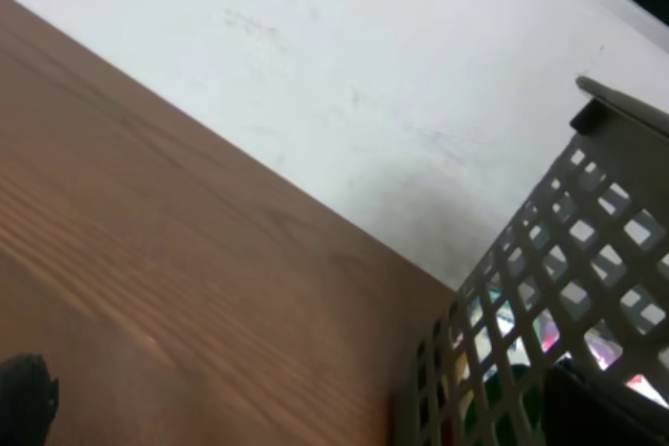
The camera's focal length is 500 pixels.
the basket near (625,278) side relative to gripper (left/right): Right.
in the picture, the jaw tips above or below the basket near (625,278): Below.
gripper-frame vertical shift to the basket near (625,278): 5.4 cm down.
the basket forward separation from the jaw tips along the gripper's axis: 11.5 cm.
